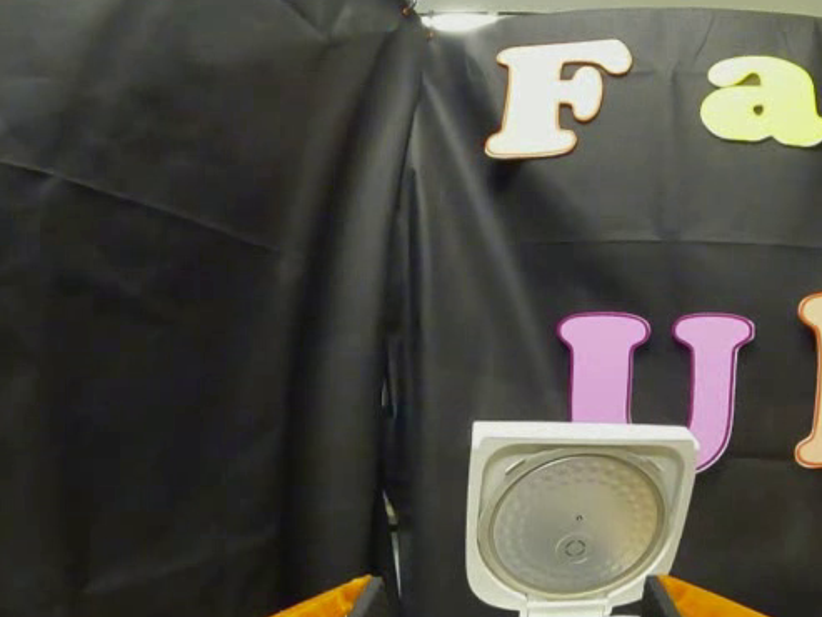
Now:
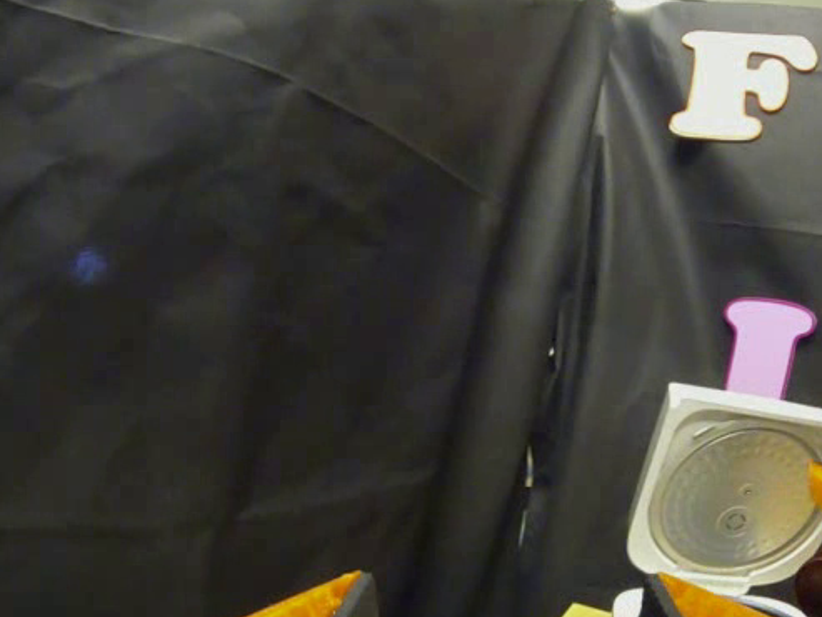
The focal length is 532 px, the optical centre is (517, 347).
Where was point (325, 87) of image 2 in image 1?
[87, 175]
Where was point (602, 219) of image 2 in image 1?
[419, 253]
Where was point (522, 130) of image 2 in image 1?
[321, 175]
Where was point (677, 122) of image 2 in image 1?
[492, 144]
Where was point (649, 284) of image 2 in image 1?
[475, 313]
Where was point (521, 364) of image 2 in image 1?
[351, 411]
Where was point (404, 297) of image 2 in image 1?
[202, 366]
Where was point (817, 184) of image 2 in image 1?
[637, 188]
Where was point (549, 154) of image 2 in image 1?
[356, 194]
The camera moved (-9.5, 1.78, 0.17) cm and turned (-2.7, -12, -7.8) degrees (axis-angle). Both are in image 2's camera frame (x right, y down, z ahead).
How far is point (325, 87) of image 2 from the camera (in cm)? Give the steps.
Match in image 1: (87, 175)
Lens distortion: too large to triangulate
Estimated depth ≈ 34.2 cm
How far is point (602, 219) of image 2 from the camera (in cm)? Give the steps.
Match in image 1: (419, 253)
Lens distortion: too large to triangulate
Estimated depth ≈ 85.9 cm
